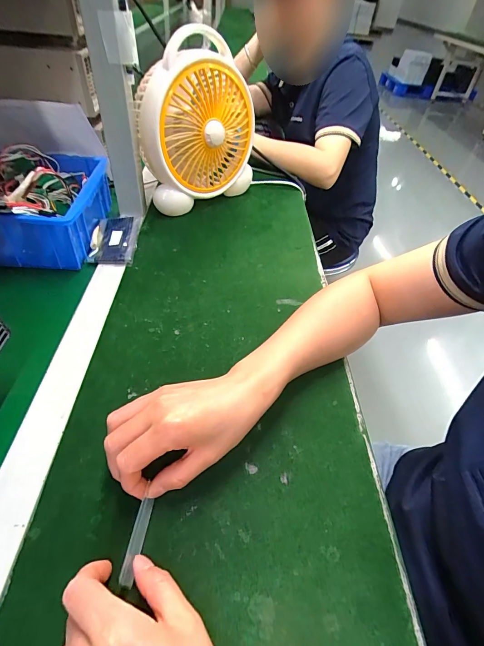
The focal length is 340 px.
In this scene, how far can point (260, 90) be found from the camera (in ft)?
3.440

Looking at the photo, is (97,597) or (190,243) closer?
(97,597)

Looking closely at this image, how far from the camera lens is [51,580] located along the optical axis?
24.4 centimetres

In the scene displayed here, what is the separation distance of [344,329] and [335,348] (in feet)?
0.078

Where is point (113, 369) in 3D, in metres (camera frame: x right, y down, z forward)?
(-0.142, 0.051, 0.373)

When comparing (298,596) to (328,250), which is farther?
(328,250)

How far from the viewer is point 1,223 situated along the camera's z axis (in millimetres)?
435

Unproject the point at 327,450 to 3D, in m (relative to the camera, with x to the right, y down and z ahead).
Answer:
(0.083, 0.123, 0.328)

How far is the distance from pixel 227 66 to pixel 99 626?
68.8 cm

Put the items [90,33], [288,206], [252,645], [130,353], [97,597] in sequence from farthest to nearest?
[288,206]
[90,33]
[130,353]
[252,645]
[97,597]

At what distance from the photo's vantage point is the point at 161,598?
222mm

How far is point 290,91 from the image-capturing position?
0.875 metres

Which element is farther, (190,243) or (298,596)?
(190,243)

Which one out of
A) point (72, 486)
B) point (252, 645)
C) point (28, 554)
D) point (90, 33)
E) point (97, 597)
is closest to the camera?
point (97, 597)

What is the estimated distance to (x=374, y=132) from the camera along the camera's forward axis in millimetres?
876

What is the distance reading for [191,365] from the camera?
1.268 feet

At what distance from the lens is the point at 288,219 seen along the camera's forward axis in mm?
625

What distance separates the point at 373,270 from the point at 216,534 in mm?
330

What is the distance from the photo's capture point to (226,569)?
25.8 cm

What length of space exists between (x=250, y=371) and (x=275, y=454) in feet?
0.270

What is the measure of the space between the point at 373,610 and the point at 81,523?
0.762ft

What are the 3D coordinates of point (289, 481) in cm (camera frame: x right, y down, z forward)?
(4.3, 14.2, 30.5)

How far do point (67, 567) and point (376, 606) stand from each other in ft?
0.751
